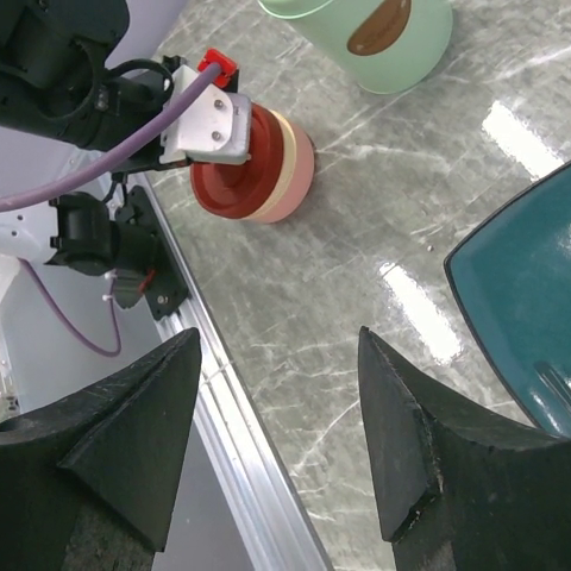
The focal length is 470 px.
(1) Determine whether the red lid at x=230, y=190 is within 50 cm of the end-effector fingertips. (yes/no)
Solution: Yes.
